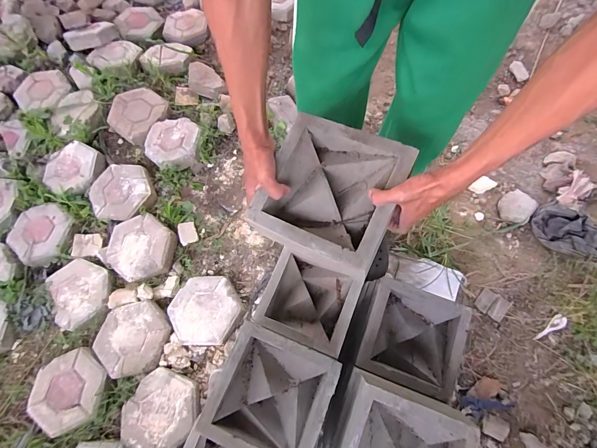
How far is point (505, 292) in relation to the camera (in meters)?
1.001

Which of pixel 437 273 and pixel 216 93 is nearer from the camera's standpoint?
pixel 437 273

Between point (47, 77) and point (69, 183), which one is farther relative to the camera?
point (47, 77)

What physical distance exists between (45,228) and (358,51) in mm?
1066

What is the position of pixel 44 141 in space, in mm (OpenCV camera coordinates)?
(-863, -278, 1131)

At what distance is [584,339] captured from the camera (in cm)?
93.5

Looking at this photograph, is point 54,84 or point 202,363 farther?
point 54,84

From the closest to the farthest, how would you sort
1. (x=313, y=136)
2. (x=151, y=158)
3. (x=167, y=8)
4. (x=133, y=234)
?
(x=313, y=136), (x=133, y=234), (x=151, y=158), (x=167, y=8)

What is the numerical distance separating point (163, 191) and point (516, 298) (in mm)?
1163

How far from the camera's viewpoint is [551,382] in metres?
0.909

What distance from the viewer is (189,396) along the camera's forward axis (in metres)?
0.879

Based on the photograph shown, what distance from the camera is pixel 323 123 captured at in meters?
0.524

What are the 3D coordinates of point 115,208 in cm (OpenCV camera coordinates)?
(-58.7, -4.9, 106.9)

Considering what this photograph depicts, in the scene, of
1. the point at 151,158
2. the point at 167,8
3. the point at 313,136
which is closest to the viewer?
the point at 313,136

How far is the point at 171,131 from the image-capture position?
3.806ft

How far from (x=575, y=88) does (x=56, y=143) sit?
1.378 m

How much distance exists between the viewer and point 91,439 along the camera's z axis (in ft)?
2.773

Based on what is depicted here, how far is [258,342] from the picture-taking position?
65.1cm

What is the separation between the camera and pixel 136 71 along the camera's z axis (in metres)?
1.302

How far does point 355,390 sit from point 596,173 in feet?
3.741

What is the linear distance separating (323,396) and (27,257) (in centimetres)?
99.6

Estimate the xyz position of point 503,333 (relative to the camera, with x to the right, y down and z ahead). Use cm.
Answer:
(59.0, 31.5, 96.0)

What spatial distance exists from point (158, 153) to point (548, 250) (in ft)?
4.205
